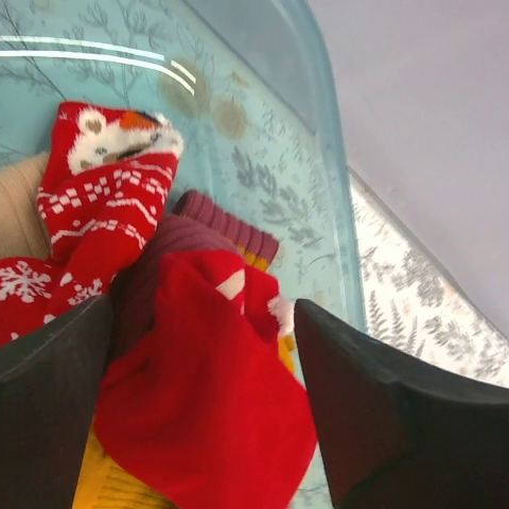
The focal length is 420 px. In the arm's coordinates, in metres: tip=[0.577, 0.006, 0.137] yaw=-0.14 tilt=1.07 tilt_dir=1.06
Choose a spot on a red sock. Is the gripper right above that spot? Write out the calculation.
Red sock: at (203, 403)
Where the gripper would land: (188, 307)
Gap right in the picture ≈ 0.004 m
Gap up in the picture ≈ -0.035 m
Picture right, in the arm's axes = (cos(yaw), sin(yaw)) = (cos(-0.14), sin(-0.14)) = (0.990, -0.140)
Picture up, in the arm's axes = (-sin(yaw), cos(yaw)) = (0.140, 0.990)
Move = gap right · picture right + gap up · picture up = 0.004 · (0.990, -0.140) + (-0.035) · (0.140, 0.990) = (-0.001, -0.035) m
New position = tip + move = (0.577, 0.006) + (-0.001, -0.035) = (0.576, -0.029) m
Distance to move = √((-0.001)² + (-0.035)²) = 0.035 m
Lined up (within 0.02 m)? 0.035 ≥ 0.02, so no
